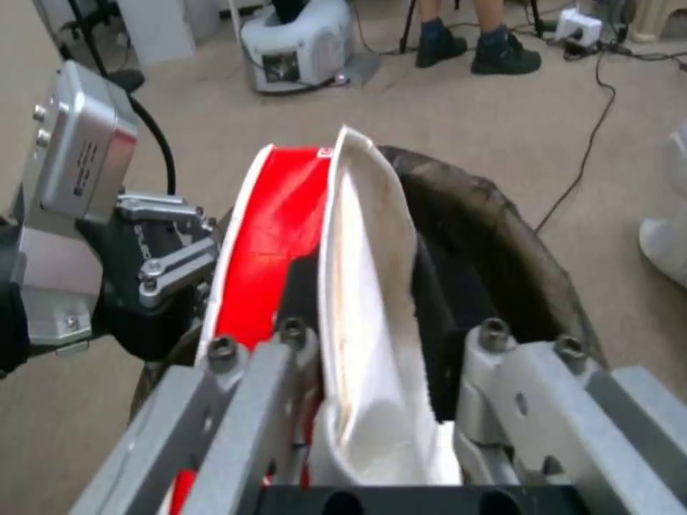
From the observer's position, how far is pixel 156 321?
0.206 metres

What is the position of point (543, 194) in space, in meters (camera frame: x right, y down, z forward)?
(0.564, -0.137, 0.996)

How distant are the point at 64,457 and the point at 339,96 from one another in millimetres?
1375

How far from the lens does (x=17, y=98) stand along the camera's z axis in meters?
1.436

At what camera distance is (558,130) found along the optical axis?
3.884 ft

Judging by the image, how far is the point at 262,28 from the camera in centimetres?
163.5

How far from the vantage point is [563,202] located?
961 millimetres

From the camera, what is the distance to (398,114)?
4.679 feet

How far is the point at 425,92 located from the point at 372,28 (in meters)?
0.827

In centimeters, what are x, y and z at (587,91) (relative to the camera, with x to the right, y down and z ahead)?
(91.3, -47.4, 131.3)

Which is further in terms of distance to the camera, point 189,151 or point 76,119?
point 189,151

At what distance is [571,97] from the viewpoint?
130.3 centimetres

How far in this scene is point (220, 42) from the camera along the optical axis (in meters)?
2.529

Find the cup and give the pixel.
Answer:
(286, 207)

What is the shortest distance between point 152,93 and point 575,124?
7.089ft

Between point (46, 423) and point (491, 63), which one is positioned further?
point (491, 63)

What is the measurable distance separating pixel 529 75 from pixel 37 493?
1.828m

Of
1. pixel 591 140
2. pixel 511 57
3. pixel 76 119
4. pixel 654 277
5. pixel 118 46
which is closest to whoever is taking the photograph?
pixel 76 119
